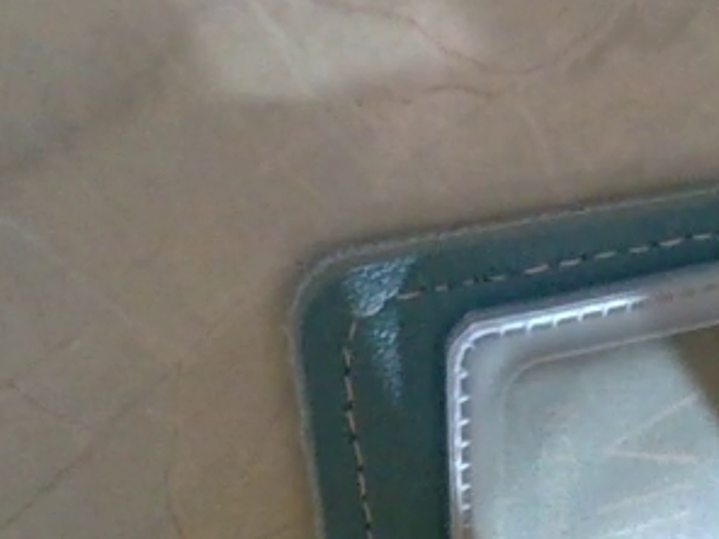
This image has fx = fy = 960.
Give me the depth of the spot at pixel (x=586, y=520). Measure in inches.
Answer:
3.1 in
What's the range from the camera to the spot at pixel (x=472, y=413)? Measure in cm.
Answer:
7.1 cm
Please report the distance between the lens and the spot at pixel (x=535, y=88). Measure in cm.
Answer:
6.9 cm
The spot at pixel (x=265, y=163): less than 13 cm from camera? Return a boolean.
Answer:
true
